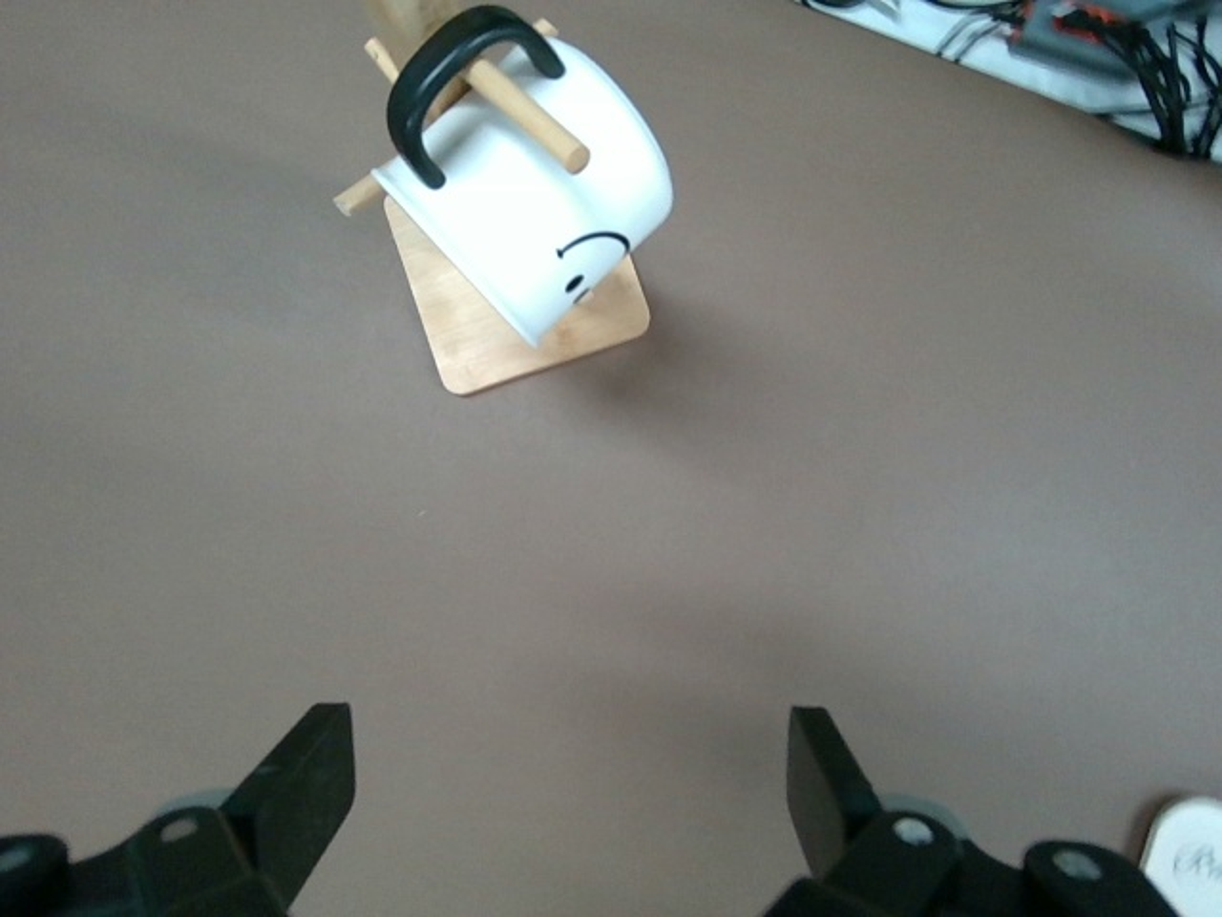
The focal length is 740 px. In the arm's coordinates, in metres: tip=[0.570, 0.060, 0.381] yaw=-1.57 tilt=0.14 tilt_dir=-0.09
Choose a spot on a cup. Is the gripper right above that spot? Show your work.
Cup: pixel (537, 203)
Where the gripper would land: (599, 579)
Gap right in the image ≈ -0.015 m
Gap up in the image ≈ 0.163 m
Image right, in the arm's axes = (cos(yaw), sin(yaw)) = (cos(-1.57), sin(-1.57)) = (0.001, -1.000)
Image up, in the arm's axes = (-sin(yaw), cos(yaw)) = (1.000, 0.001)
Move = gap right × image right + gap up × image up = -0.015 × (0.001, -1.000) + 0.163 × (1.000, 0.001) = (0.163, 0.015) m
New position = tip + move = (0.570, 0.060) + (0.163, 0.015) = (0.733, 0.075) m
Distance to move = √(0.163² + 0.015²) = 0.164 m
Lined up (within 0.02 m)? 0.164 ≥ 0.02, so no
